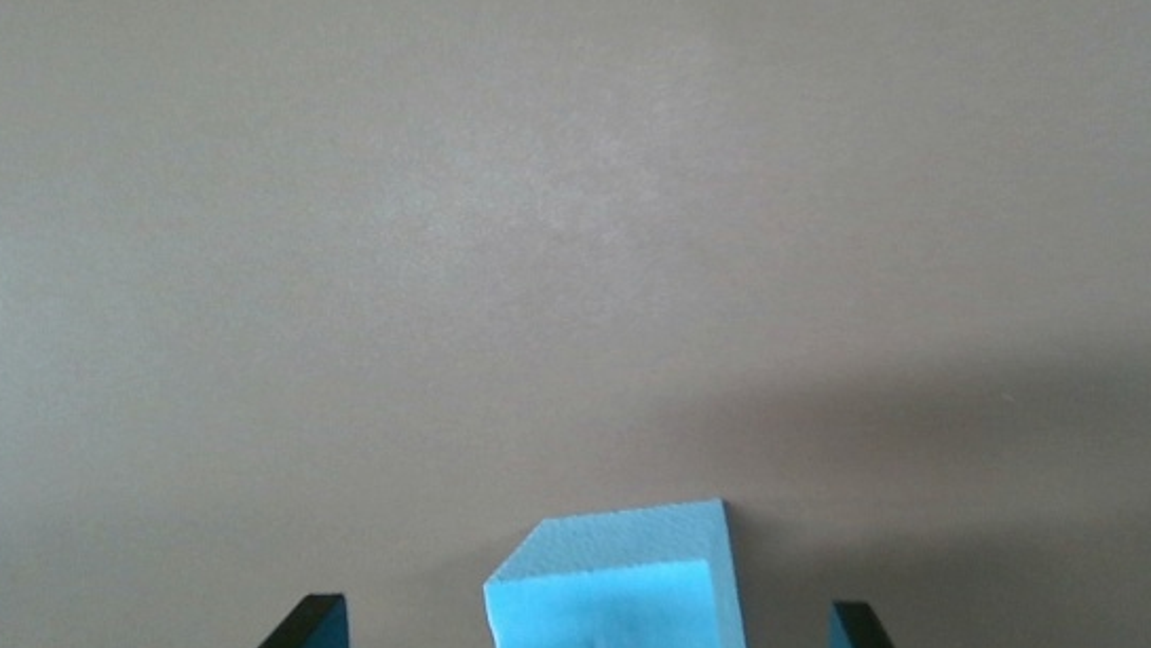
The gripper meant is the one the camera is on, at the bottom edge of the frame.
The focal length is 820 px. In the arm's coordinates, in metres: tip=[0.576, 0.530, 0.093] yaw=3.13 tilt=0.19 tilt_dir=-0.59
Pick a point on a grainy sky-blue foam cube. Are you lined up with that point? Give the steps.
Grainy sky-blue foam cube: at (613, 606)
Where the gripper would land: (619, 576)
Error right in the picture: about -0.001 m
Error up in the picture: about -0.007 m
Picture right, in the arm's axes = (cos(yaw), sin(yaw)) = (cos(3.13), sin(3.13)) = (-1.000, 0.012)
Picture up, in the arm's axes = (-sin(yaw), cos(yaw)) = (-0.012, -1.000)
Move = error right * picture right + error up * picture up = -0.001 * (-1.000, 0.012) + (-0.007) * (-0.012, -1.000) = (0.001, 0.007) m
New position = tip + move = (0.576, 0.530) + (0.001, 0.007) = (0.577, 0.537) m
Distance to move = sqrt(0.001^2 + 0.007^2) = 0.007 m
Lined up (within 0.02 m)? 0.007 < 0.02, so yes
